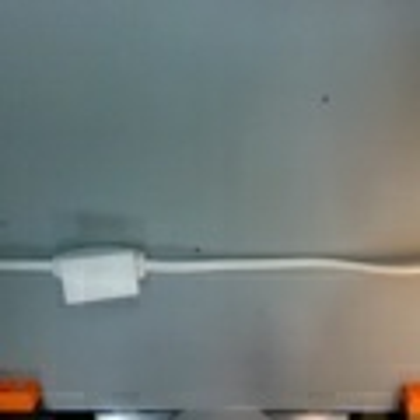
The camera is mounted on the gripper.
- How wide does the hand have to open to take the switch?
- 0.033 meters
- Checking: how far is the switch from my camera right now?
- 0.328 meters
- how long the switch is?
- 0.054 meters
